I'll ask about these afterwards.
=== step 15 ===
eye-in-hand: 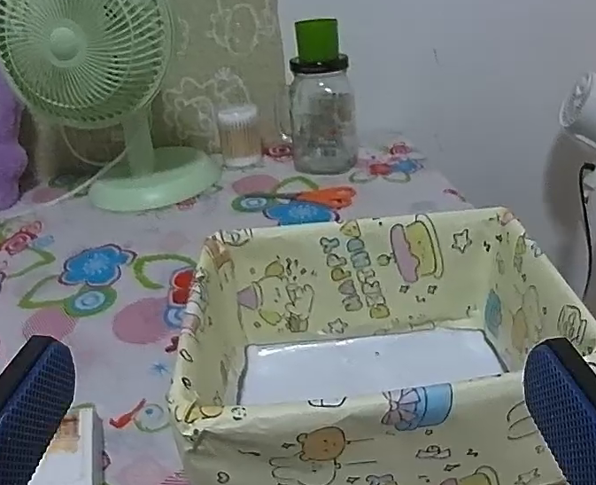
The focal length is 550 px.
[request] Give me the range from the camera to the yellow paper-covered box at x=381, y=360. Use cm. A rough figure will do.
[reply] Roughly 36 centimeters
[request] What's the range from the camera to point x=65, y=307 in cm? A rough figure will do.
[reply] Roughly 45 centimeters
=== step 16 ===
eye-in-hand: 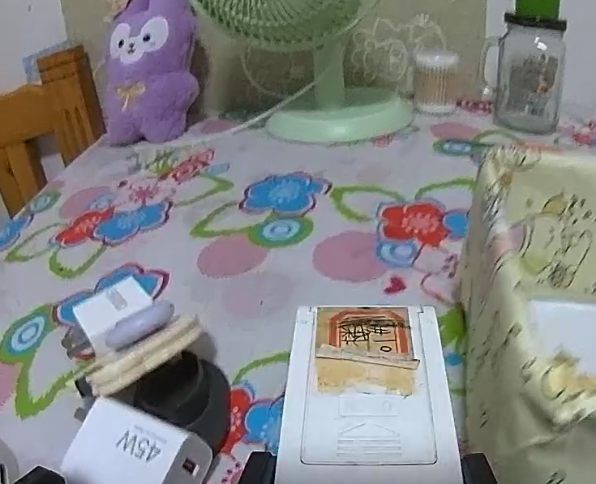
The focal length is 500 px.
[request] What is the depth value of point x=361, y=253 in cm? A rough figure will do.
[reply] Roughly 34 centimeters
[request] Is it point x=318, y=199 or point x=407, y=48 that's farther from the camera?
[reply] Point x=407, y=48
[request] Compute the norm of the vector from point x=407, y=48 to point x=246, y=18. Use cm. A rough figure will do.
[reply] Roughly 27 centimeters
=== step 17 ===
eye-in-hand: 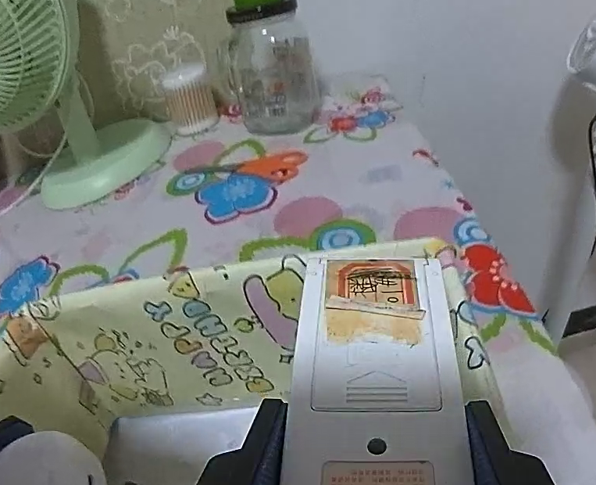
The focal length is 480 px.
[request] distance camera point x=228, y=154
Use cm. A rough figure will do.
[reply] Roughly 50 centimeters
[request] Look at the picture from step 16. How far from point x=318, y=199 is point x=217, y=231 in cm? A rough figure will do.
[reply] Roughly 9 centimeters
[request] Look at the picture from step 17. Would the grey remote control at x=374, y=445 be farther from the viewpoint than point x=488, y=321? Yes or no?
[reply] No
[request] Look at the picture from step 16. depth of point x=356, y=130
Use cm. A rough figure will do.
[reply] Roughly 53 centimeters
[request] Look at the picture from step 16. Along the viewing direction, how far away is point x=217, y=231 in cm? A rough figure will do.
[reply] Roughly 40 centimeters
